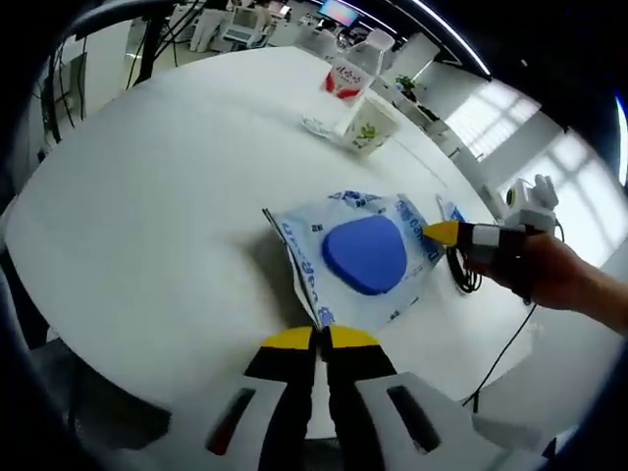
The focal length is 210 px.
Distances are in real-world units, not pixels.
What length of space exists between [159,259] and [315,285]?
0.362ft

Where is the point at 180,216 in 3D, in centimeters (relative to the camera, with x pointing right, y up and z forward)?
(-10.3, 1.3, 12.6)

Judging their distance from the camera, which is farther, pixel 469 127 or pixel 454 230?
pixel 469 127

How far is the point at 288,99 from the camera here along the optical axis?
30.2 centimetres

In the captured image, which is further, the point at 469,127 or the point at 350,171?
the point at 469,127

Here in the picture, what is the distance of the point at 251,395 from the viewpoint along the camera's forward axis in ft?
0.177

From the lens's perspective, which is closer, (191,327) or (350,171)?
(191,327)

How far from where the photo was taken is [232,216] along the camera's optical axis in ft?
0.490

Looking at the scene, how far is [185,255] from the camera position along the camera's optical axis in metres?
0.117

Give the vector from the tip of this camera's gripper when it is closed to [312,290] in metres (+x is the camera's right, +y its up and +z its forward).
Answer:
(-0.003, 0.011, 0.015)

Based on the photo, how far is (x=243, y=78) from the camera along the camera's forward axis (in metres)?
0.277

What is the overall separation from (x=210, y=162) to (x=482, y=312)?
515 millimetres

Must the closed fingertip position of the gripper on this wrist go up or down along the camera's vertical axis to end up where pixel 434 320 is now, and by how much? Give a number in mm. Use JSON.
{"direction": "down", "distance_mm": 57}

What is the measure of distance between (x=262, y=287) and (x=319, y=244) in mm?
55

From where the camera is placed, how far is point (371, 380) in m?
0.060

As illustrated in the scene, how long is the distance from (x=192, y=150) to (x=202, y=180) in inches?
1.57

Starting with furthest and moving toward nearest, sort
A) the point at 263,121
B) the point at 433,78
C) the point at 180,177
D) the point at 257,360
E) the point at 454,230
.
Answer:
the point at 433,78, the point at 263,121, the point at 454,230, the point at 180,177, the point at 257,360

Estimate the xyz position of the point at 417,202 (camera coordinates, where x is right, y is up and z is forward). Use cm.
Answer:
(17.5, 5.6, 34.7)

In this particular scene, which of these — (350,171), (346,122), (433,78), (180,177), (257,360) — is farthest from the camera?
(433,78)

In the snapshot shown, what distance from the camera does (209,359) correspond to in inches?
3.71

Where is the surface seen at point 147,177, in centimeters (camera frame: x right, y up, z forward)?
(-14.2, 4.6, 12.1)

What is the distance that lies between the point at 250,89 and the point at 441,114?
5349 millimetres

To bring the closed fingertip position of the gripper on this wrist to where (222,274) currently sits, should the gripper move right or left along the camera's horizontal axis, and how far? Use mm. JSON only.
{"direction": "left", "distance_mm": 63}

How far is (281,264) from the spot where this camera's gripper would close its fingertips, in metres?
0.048

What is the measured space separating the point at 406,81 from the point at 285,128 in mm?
3904

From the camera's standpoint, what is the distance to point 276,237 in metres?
0.161

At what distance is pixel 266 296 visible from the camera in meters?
0.134
